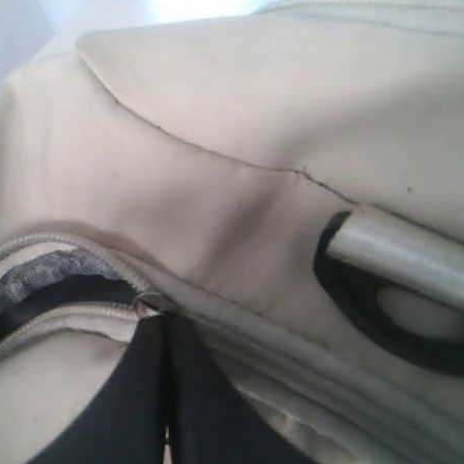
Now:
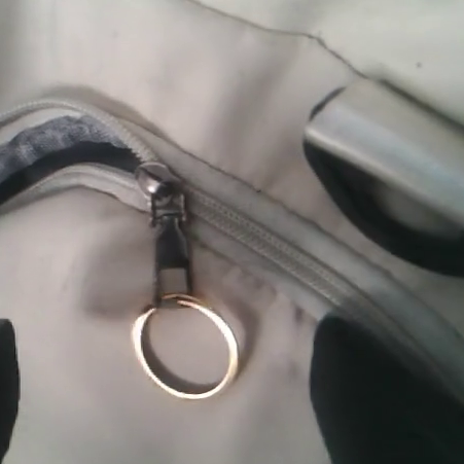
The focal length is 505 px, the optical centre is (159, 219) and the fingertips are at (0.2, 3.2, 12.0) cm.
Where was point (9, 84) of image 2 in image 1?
out of view
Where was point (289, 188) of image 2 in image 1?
[292, 311]
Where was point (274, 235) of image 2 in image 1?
[279, 356]
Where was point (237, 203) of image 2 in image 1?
[238, 326]
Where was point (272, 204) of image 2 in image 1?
[274, 326]
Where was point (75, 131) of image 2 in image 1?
[66, 264]
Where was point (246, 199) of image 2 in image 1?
[247, 322]
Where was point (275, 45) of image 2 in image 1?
[266, 180]
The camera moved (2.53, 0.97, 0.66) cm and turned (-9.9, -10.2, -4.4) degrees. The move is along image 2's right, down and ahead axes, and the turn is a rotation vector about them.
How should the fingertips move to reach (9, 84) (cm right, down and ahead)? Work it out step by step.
In image 1: out of view, so can't triangulate
Depth by eye ≈ 16.2 cm
Right of the camera = (x − centre x) × depth ÷ focal length = (9 − 159) × 16.2 ÷ 505 = -4.8 cm
Down from the camera = (y − centre y) × depth ÷ focal length = (84 − 219) × 16.2 ÷ 505 = -4.3 cm
Offset = (right, down, depth) − fingertips = (-4.8, -4.3, 16.2) − (0.2, 3.2, 12.0) = (-5.0, -7.5, 4.2) cm
Between the fingers? no
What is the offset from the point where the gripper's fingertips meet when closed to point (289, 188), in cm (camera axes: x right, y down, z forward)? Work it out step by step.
In image 1: (292, 311)
Lens distortion: small
Corrected for the turn = (292, 311) rotated by (9.9, 10.2, 4.4) degrees = (386, 240)
Disparity in x = 386 − 289 = 97 px
Pixels from centre = 386 − 159 = 227 px
Depth = (focal length × move right − pixels from centre × move ahead) ÷ disparity = (505 × 2.53 − 227 × 0.66) ÷ 97 = (1277.65 − 149.82) ÷ 97 = 1127.83 ÷ 97 = 11.6 cm
Right of the camera = (x − centre x) × depth ÷ focal length = (289 − 159) × 11.6 ÷ 505 = 3.0 cm
Down from the camera = (y − centre y) × depth ÷ focal length = (188 − 219) × 11.6 ÷ 505 = -0.7 cm
Offset = (right, down, depth) − fingertips = (3.0, -0.7, 11.6) − (0.2, 3.2, 12.0) = (2.8, -3.9, -0.4) cm
Between the fingers? no
